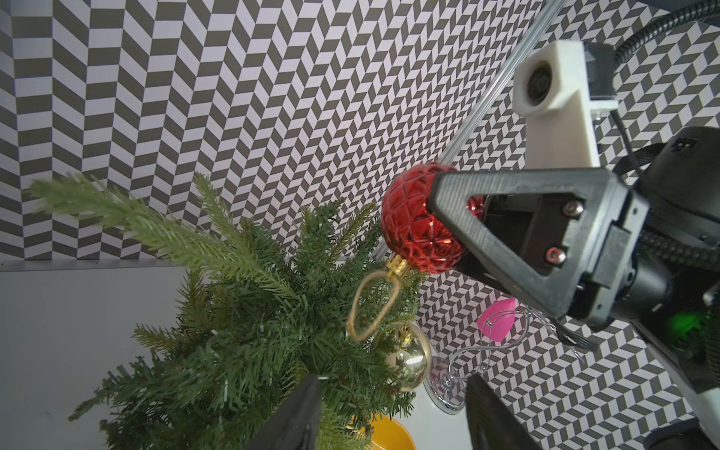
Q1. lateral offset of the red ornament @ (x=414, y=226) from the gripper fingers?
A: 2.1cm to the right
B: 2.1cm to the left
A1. A

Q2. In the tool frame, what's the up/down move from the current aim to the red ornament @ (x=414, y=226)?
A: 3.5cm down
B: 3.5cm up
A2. B

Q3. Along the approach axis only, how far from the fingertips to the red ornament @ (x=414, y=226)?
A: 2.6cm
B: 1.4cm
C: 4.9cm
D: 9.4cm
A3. C

